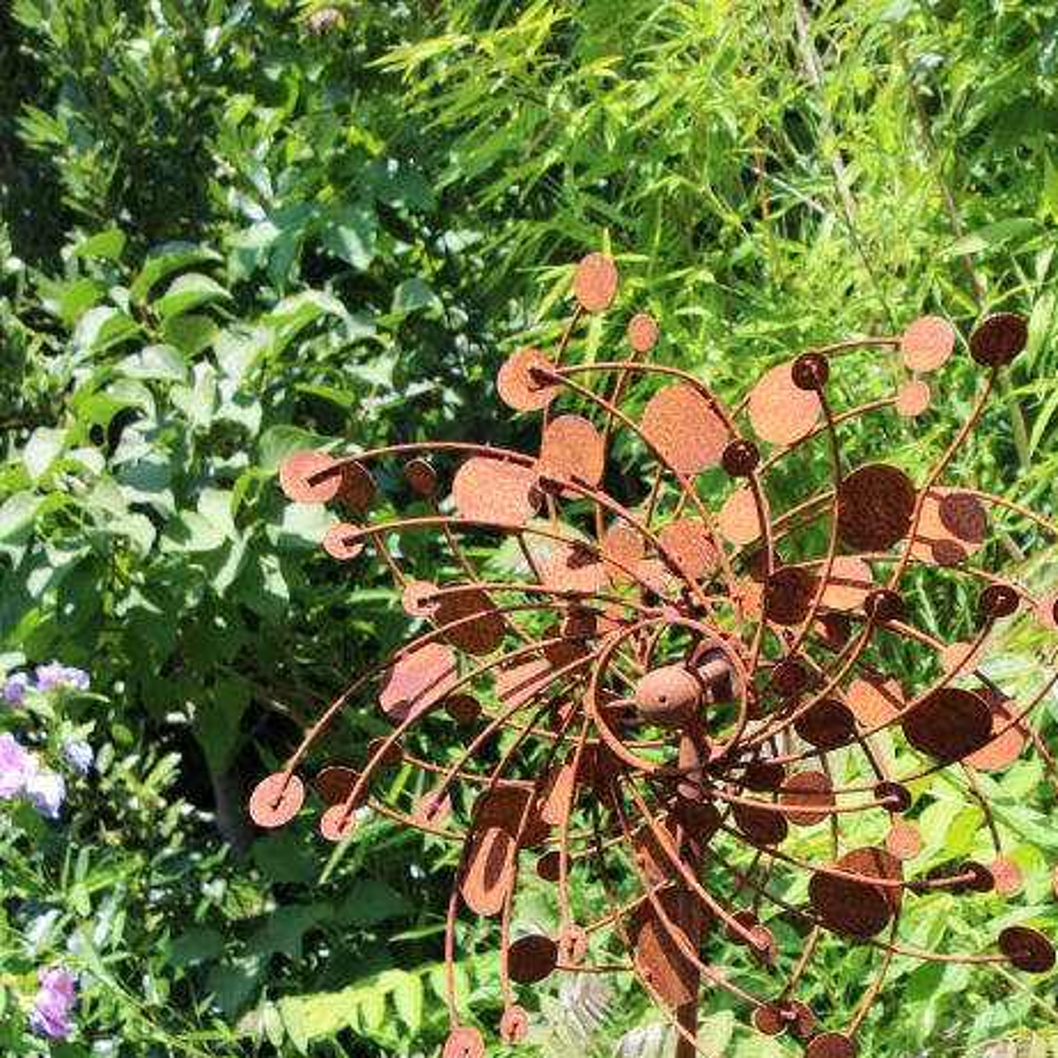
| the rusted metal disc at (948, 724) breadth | 0.05 meters |
